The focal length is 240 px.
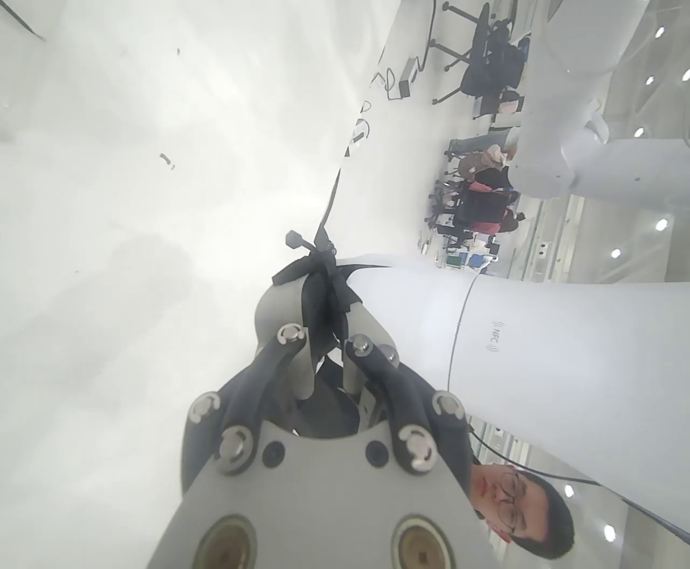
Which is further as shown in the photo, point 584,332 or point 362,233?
point 362,233

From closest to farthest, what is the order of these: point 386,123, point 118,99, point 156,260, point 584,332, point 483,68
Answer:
point 118,99 < point 156,260 < point 584,332 < point 386,123 < point 483,68

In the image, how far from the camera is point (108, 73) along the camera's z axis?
0.493ft

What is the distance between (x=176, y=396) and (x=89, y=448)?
0.06 metres

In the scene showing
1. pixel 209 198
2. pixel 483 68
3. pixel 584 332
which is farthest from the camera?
pixel 483 68

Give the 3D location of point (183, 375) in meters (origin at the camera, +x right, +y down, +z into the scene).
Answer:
(-0.148, 0.092, 0.239)

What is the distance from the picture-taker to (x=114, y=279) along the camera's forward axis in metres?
0.18

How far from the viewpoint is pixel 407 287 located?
371 mm

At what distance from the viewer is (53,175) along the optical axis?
5.56 inches

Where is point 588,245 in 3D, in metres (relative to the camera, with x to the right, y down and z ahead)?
(4.103, -0.584, 3.834)

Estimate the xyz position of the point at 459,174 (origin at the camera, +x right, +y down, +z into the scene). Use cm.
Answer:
(193.2, -163.7, 363.3)

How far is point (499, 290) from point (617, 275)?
5.08 meters

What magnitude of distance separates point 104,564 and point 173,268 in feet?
0.91

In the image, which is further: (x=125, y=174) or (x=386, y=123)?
(x=386, y=123)

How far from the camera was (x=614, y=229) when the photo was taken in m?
3.61

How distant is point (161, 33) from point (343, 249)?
1.68 m

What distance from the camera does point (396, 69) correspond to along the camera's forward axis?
1.81m

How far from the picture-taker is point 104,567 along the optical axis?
8.62 inches

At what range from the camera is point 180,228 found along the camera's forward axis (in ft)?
0.68

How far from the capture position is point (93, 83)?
0.15 m

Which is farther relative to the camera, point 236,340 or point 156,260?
point 236,340

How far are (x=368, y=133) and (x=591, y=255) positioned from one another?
442.4cm

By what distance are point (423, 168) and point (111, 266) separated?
3.37 m
